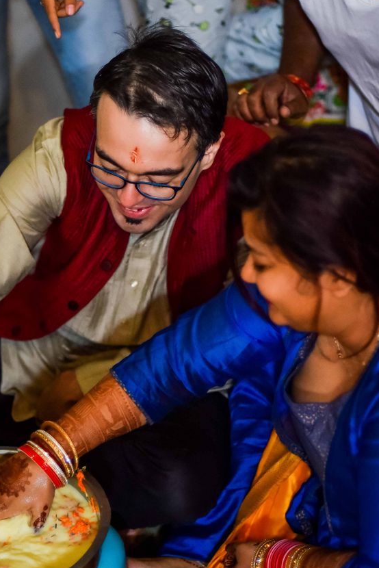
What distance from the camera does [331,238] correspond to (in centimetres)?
137

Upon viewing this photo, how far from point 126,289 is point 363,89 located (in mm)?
839

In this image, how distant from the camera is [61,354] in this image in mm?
2308

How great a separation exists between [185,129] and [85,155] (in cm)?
29

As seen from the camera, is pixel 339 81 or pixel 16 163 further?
pixel 339 81

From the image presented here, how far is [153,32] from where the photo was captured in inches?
78.2

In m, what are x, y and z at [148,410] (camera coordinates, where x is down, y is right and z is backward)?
(0.25, -0.08, -1.90)

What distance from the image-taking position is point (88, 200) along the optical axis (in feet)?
6.84

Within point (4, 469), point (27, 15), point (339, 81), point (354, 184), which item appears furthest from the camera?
point (27, 15)

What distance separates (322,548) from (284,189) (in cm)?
68

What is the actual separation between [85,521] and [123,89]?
0.80 meters

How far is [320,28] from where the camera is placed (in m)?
2.44

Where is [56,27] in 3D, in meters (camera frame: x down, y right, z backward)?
(-0.56, -0.29, -2.09)

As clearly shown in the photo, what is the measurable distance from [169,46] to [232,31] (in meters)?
1.03

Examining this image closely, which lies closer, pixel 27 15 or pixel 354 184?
pixel 354 184

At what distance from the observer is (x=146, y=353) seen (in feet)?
6.20

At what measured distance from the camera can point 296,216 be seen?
54.1 inches

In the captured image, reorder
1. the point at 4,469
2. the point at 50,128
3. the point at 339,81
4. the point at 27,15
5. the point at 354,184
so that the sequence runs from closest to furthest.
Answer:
the point at 354,184 < the point at 4,469 < the point at 50,128 < the point at 339,81 < the point at 27,15

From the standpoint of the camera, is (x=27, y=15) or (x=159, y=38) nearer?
(x=159, y=38)

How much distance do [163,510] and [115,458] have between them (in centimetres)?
15

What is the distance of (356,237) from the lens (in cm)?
139

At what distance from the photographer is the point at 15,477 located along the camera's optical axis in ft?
5.67

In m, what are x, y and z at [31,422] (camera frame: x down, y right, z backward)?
(0.35, -0.39, -2.45)
